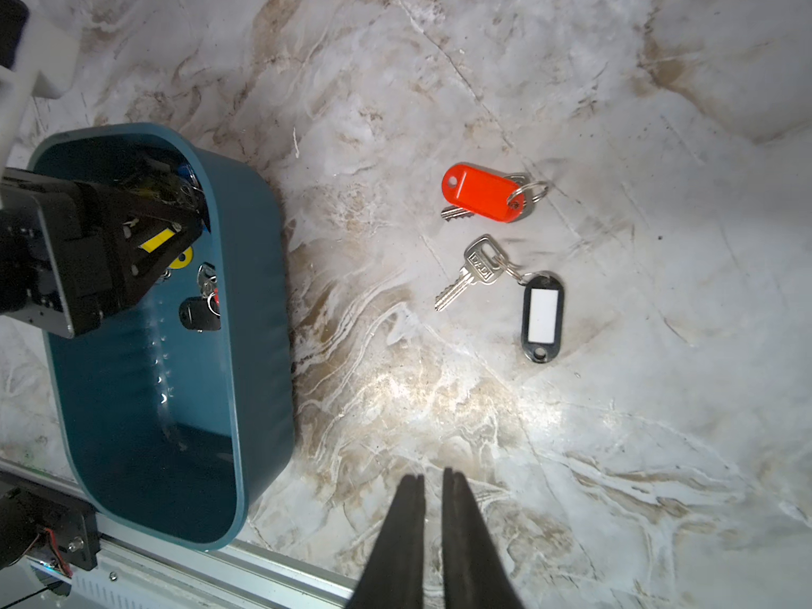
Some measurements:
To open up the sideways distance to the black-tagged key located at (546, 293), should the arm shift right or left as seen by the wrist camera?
Left
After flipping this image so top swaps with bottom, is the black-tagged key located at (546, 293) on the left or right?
Right
